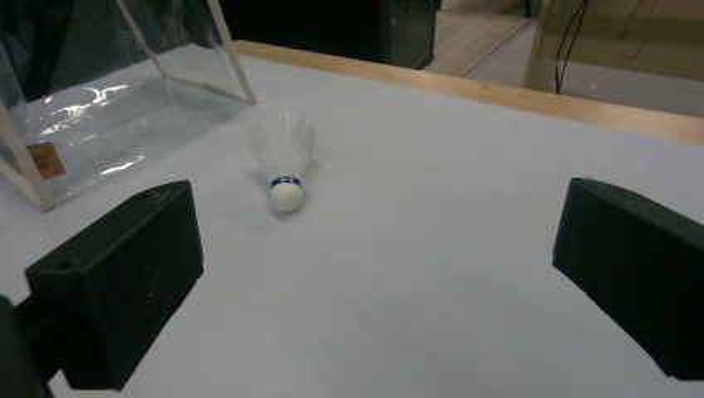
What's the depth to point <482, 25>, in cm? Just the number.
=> 264.2
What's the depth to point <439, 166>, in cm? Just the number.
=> 32.7
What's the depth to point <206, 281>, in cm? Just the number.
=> 25.1
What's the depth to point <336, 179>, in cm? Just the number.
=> 32.4
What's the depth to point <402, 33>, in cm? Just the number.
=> 172.3
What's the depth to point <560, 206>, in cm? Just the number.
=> 27.5
